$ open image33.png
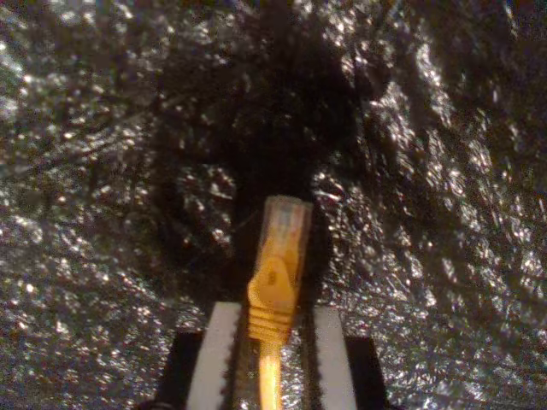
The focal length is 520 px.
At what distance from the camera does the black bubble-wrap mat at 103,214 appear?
12.8cm
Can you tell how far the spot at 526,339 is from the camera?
17.6cm
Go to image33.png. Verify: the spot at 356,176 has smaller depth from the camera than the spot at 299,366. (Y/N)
Y
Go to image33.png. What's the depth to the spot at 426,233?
14.9cm
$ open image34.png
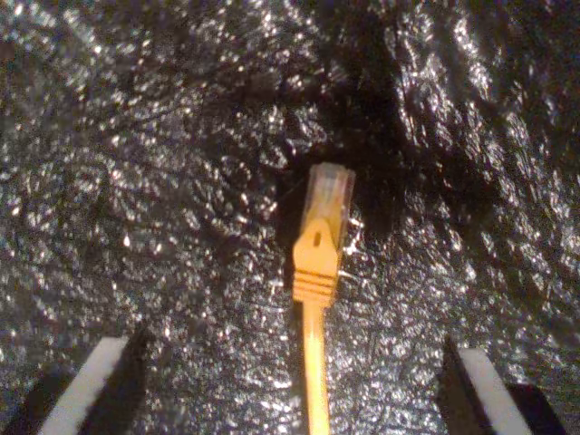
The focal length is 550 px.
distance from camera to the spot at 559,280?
18.0cm
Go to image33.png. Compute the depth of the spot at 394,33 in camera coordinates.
12.3cm
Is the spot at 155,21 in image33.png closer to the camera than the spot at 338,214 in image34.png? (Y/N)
Y
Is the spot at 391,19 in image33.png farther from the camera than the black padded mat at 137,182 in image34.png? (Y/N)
N
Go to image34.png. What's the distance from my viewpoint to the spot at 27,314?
15.3cm
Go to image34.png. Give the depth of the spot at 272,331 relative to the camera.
16.9cm
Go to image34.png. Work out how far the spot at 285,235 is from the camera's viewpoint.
15.7cm
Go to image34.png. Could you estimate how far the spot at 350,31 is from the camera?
13.8cm
